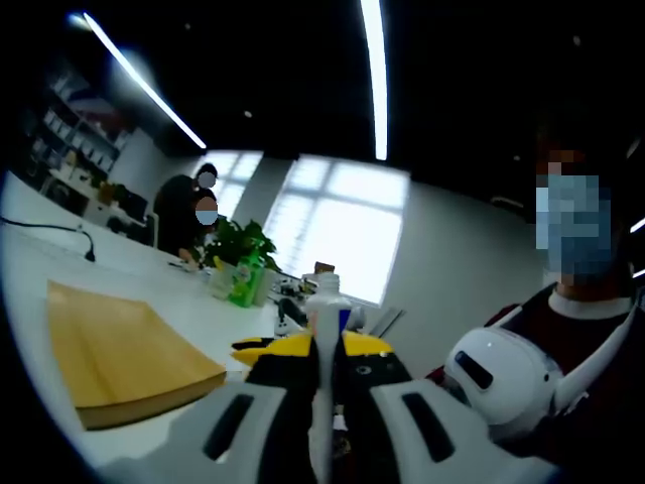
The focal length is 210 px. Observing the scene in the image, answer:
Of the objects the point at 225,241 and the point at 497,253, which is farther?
the point at 497,253

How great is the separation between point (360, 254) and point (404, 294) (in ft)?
2.32

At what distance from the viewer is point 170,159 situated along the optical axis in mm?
4227

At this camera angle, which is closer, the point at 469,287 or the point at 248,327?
the point at 248,327

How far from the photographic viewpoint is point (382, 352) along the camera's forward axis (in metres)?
0.09

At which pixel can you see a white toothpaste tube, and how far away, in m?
(323,333), 0.106 m

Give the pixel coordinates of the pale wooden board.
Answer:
(120,349)

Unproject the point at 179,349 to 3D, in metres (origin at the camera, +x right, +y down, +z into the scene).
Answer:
(-0.197, 0.145, 0.199)

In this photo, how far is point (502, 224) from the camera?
213.2 centimetres

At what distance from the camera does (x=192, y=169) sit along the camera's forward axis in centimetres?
375.4

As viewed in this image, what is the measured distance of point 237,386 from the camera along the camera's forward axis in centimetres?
5.9

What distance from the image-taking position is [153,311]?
9.91 inches

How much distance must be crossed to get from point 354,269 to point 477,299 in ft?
5.14

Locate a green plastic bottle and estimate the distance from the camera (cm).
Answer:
(245, 284), 73.4 cm

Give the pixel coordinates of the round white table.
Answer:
(191, 313)

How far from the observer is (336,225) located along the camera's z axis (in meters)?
2.67

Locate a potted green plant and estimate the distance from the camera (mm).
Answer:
(240, 245), 897 mm

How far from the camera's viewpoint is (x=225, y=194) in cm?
327.1

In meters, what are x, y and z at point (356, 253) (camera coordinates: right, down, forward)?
(0.327, 0.163, 2.500)

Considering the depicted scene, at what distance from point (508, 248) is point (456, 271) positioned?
0.90 meters

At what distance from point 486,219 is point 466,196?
0.42 meters
